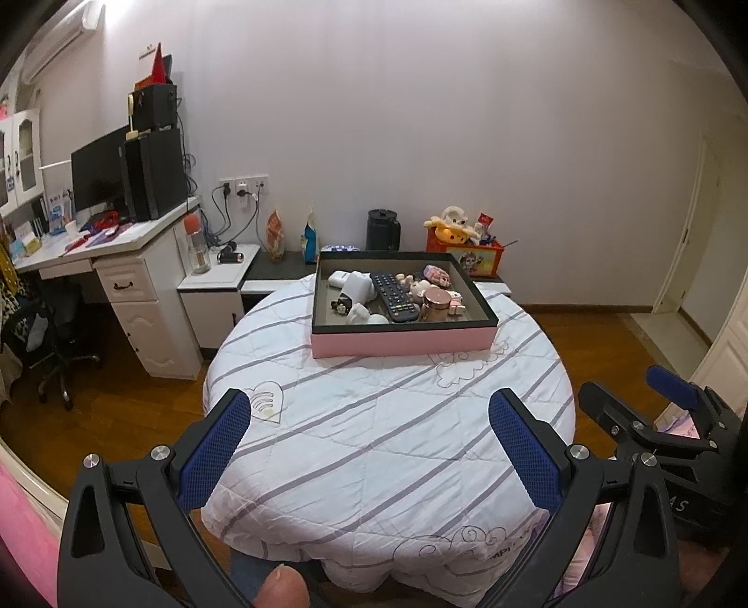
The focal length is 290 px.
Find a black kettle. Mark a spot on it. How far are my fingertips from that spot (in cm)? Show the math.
Where the fingertips would meet: at (366, 382), depth ~ 13.1 cm
Black kettle: at (382, 229), depth ~ 120.7 cm
Forward = object depth - fingertip depth = 120.7 - 13.1 = 107.6 cm
Right of the fingertips ~ 6.8 cm
Down from the fingertips ~ -36.9 cm
Distance = sqrt(forward**2 + right**2 + down**2) = sqrt(107.6**2 + 6.8**2 + (-36.9)**2) = 114.0 cm
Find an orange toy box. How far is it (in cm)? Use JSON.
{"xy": [468, 253], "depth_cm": 119.9}
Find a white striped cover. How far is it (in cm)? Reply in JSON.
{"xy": [374, 430], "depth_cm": 31.4}
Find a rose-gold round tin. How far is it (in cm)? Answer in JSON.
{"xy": [436, 303], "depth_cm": 44.0}
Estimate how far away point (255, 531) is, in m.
0.232
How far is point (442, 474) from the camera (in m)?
0.268
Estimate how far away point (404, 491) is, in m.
0.252
